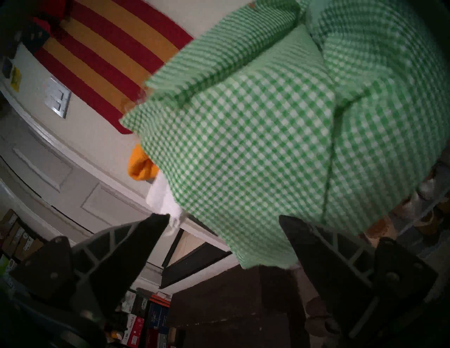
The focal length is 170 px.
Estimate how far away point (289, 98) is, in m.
0.093
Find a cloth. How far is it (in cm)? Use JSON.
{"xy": [314, 120], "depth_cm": 8.8}
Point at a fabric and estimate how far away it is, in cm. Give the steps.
Location: (141, 168)
Endpoints: (130, 155), (149, 179)
Span in the image = sqrt((149 - 130)^2 + (179 - 155)^2) = 31 px
True span ≈ 3.8 cm
Distance from the camera = focal length * true span / span in the image = 170 * 3.8 / 31 = 20.8 cm
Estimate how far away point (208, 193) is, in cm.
14.3
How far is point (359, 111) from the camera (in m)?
0.090
